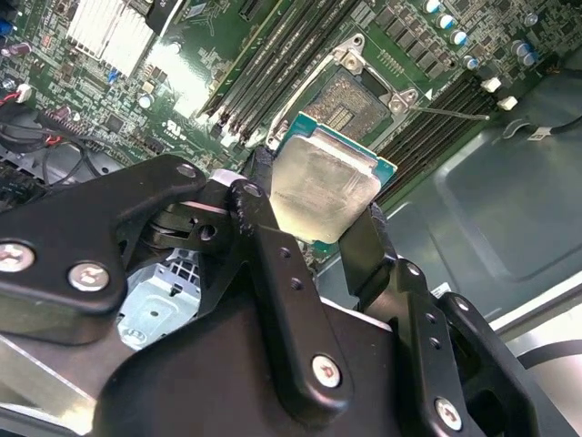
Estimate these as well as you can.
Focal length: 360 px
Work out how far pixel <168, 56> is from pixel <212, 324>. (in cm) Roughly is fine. 23 centimetres
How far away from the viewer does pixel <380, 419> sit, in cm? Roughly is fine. 7 centimetres
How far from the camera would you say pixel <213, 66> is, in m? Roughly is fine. 0.25 metres
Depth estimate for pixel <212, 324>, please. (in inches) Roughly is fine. 3 inches
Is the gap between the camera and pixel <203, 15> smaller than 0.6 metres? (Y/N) Y
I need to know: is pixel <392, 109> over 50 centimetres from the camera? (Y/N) N
